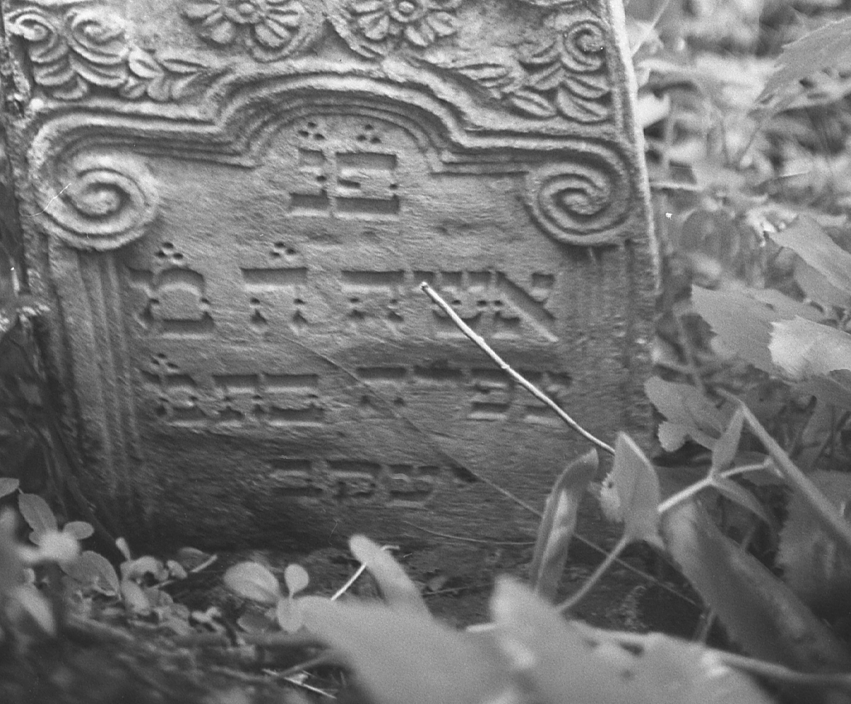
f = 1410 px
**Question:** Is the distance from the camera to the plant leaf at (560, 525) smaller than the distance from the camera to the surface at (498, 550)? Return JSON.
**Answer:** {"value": true}

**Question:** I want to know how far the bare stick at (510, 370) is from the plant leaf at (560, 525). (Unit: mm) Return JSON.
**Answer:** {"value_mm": 178}

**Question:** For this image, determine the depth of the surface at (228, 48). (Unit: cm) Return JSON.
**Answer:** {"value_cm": 108.6}

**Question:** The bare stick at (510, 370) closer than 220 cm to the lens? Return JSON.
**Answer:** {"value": true}

